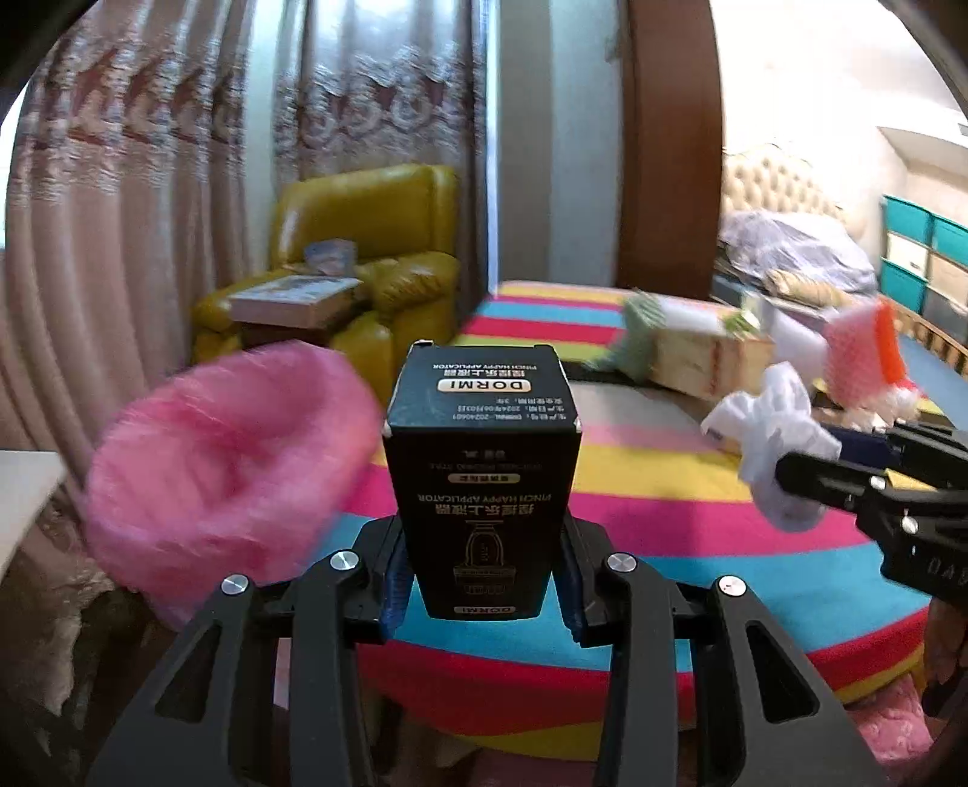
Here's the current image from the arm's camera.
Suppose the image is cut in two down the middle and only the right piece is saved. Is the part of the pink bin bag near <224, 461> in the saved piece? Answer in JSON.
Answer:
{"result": "no"}
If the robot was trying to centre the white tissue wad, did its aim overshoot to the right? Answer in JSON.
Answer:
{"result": "no"}
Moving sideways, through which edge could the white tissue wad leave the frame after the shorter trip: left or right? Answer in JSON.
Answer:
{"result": "right"}
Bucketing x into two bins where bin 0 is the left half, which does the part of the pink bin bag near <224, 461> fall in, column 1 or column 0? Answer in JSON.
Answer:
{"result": "column 0"}
